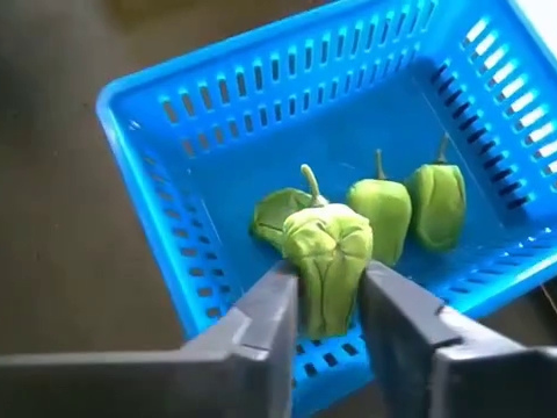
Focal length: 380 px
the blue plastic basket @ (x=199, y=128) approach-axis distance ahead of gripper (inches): 2.2
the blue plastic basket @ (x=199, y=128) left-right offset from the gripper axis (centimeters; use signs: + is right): -5.1
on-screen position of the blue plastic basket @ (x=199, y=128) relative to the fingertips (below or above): above
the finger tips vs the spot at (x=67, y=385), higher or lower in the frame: higher
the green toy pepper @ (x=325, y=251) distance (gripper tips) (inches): 0.5
